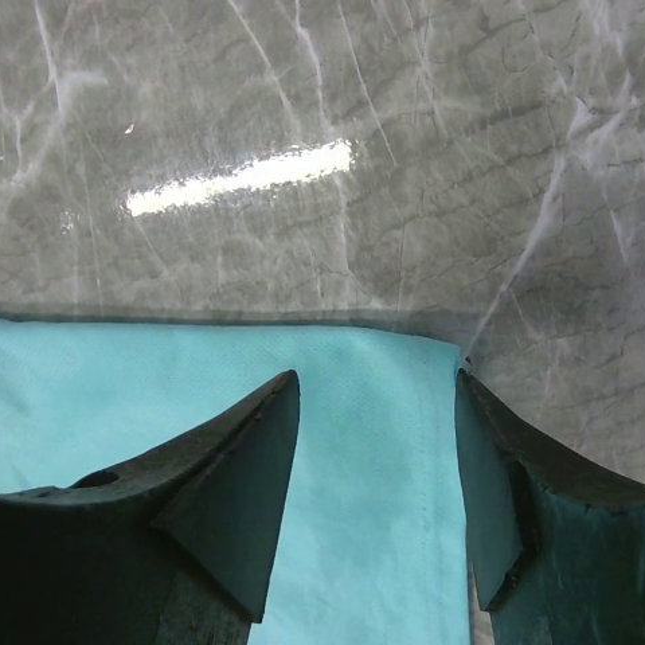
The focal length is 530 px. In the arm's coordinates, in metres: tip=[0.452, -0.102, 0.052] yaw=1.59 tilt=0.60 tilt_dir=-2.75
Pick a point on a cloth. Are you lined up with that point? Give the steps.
Cloth: pixel (58, 402)
Where the gripper would land if lowered vertically: (405, 339)
Gap right in the picture ≈ -0.157 m
Gap up in the picture ≈ -0.042 m
Picture right, in the arm's axes = (cos(yaw), sin(yaw)) = (cos(1.59), sin(1.59)) = (-0.019, 1.000)
Picture up, in the arm's axes = (-sin(yaw), cos(yaw)) = (-1.000, -0.019)
Move = gap right × picture right + gap up × picture up = -0.157 × (-0.019, 1.000) + (-0.042) × (-1.000, -0.019) = (0.045, -0.156) m
Goal = tip + move = (0.452, -0.102) + (0.045, -0.156) = (0.497, -0.258) m
Length of the move = √(0.045² + (-0.156)²) = 0.162 m
Lined up (within 0.02 m)? 0.162 ≥ 0.02, so no
